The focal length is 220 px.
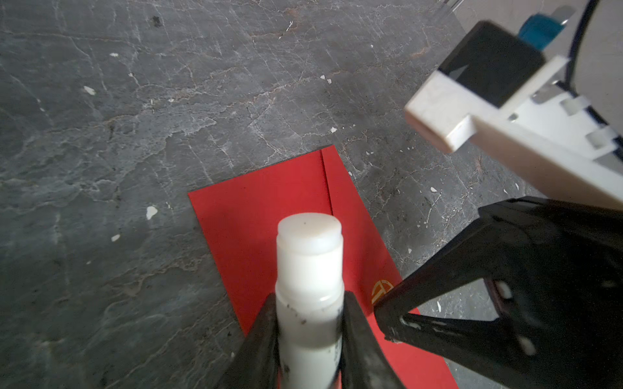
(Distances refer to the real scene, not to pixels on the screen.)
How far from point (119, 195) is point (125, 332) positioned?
57mm

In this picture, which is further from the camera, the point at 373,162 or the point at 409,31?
the point at 409,31

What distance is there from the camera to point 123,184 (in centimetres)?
10.7

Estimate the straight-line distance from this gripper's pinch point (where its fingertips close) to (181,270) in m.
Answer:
0.07

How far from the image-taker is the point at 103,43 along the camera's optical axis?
0.410ft

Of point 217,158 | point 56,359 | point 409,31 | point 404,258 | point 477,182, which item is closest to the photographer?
point 56,359

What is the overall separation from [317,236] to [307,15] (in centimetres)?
23.9

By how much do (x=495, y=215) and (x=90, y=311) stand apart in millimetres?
189

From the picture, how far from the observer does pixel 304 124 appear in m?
0.17

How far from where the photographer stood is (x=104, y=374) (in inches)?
3.31

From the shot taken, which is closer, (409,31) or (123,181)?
(123,181)

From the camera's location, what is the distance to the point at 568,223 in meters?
0.09

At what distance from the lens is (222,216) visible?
0.12m

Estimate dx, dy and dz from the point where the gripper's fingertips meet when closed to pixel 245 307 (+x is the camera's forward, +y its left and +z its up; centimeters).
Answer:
(1.8, 3.3, -0.9)

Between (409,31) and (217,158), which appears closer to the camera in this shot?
(217,158)

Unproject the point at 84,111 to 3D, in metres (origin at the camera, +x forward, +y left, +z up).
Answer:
(0.110, 0.115, 0.034)

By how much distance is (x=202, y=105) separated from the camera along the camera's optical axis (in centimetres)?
14.0

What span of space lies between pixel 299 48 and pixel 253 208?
15.2 centimetres

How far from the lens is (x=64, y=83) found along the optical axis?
11.0cm

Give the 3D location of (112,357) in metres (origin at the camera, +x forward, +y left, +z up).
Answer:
(0.086, 0.079, -0.064)

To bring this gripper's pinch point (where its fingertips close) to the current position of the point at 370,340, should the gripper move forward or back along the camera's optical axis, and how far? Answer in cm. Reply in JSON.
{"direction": "back", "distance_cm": 2.3}

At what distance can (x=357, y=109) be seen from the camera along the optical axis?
0.21 m

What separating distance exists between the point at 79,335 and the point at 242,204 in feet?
0.26

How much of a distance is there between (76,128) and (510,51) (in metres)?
0.20

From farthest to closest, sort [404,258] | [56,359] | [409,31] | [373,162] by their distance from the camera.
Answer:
[409,31] > [373,162] > [404,258] > [56,359]

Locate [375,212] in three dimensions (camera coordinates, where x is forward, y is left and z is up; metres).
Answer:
(0.176, -0.052, -0.021)

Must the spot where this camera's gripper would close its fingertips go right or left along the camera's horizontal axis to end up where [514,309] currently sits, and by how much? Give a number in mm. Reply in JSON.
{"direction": "right", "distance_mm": 82}
